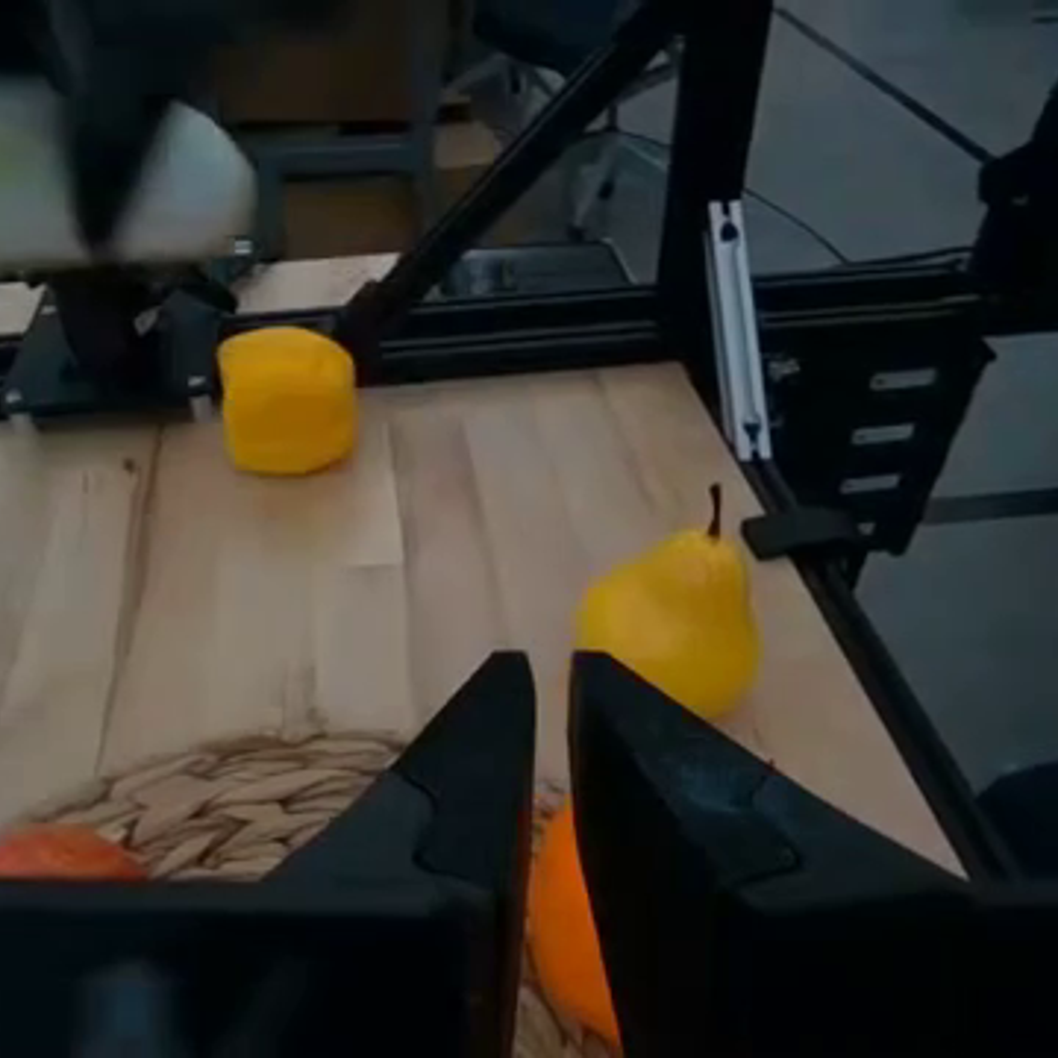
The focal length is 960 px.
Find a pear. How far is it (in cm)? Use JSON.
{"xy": [662, 618], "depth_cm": 37.4}
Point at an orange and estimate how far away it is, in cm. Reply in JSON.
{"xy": [565, 941], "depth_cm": 27.4}
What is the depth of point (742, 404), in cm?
55.2
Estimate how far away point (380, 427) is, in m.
0.574
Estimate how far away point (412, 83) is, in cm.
218.3
